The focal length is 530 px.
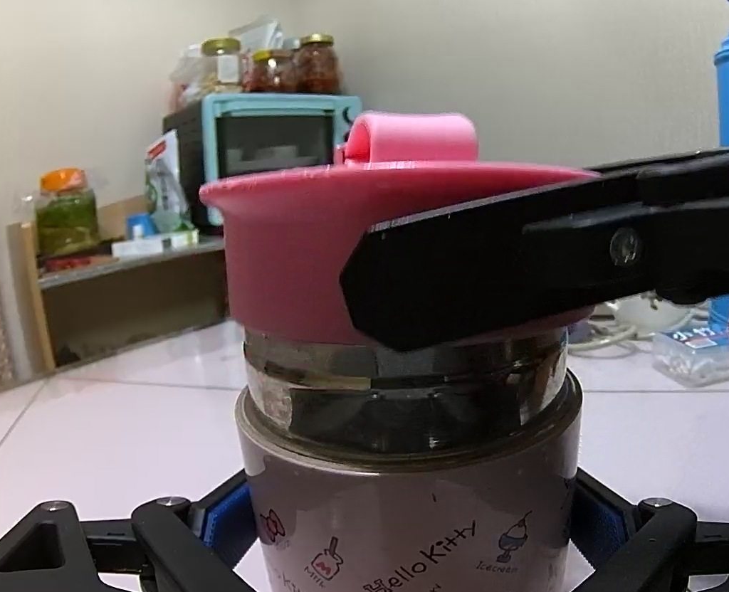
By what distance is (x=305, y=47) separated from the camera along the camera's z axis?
1240 mm

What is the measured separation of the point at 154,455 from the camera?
312 mm

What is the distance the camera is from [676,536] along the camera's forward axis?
7.3 centimetres

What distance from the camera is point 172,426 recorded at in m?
0.35

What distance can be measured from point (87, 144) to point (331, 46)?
64.5 centimetres

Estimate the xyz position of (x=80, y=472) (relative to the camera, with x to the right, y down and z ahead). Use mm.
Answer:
(-182, 106, 291)

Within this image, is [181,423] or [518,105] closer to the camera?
[181,423]

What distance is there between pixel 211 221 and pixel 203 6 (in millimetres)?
666

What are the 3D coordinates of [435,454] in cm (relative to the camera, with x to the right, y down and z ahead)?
(1.1, 2.6, 8.5)

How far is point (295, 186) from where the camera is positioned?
3.08 inches

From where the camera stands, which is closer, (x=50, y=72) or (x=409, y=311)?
(x=409, y=311)

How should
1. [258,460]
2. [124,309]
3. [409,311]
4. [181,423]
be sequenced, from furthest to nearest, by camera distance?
[124,309]
[181,423]
[258,460]
[409,311]

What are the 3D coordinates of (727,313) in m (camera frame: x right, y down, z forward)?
(0.333, 0.009, 0.411)

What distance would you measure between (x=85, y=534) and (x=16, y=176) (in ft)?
4.05

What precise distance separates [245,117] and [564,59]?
26.89 inches

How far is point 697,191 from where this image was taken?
6.0cm

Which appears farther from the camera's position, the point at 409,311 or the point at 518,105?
the point at 518,105

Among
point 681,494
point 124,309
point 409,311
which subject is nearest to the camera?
point 409,311

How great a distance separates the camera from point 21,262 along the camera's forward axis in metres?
0.96

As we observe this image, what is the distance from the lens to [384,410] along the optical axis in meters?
0.08

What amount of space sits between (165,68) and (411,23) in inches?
24.69

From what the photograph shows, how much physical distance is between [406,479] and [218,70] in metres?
1.17

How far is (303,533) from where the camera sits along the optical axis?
0.305 ft
